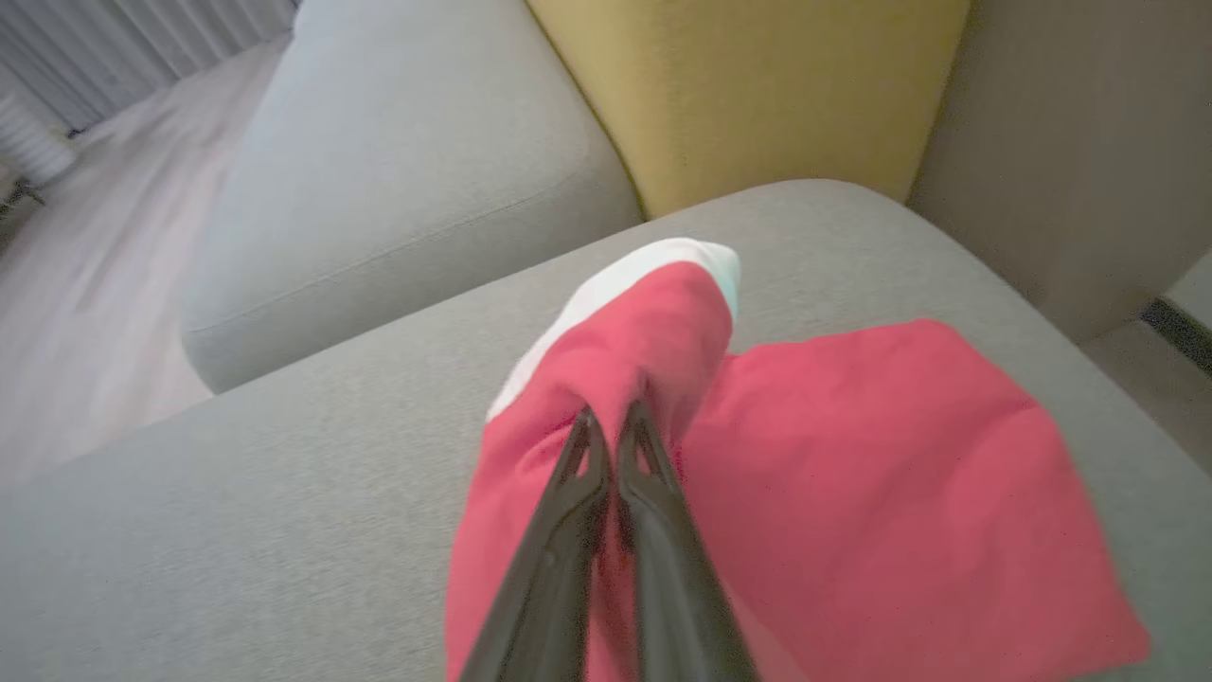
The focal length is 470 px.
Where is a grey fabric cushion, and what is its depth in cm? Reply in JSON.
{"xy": [427, 169], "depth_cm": 52.7}
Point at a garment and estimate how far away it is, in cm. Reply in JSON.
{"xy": [898, 524], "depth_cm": 18.5}
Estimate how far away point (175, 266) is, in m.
1.345
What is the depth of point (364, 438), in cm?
29.3
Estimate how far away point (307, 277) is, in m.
0.501
